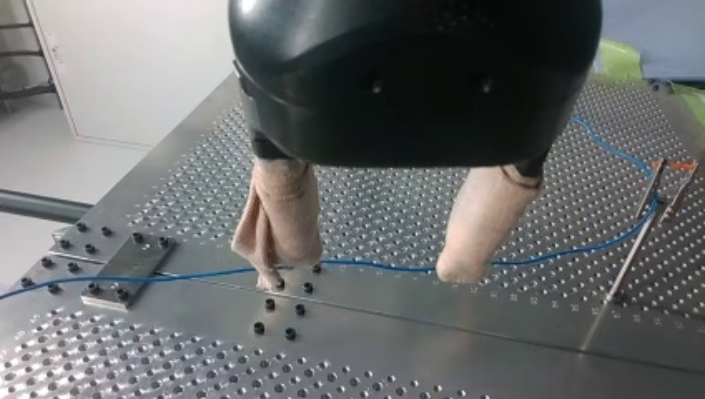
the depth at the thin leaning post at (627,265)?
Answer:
19.5 in
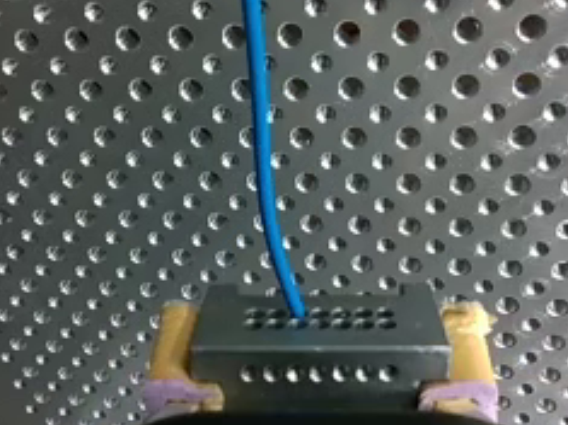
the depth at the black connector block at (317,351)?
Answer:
4.4 in
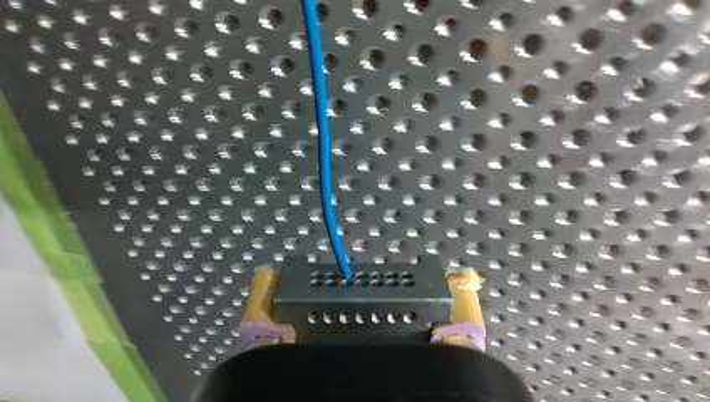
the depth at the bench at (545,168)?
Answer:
8.6 in
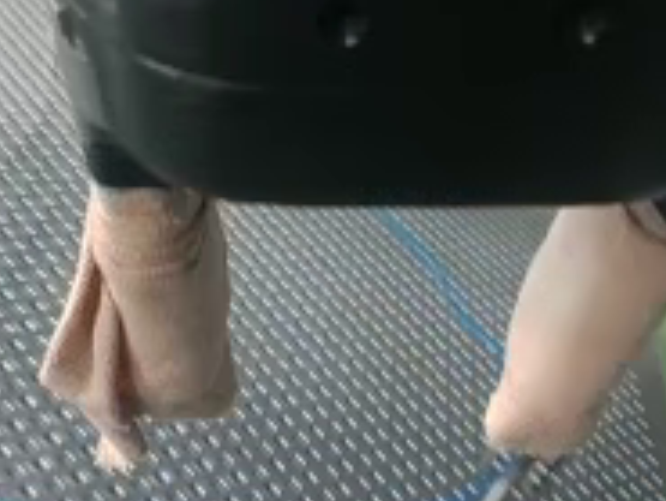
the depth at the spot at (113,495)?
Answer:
21.6 in
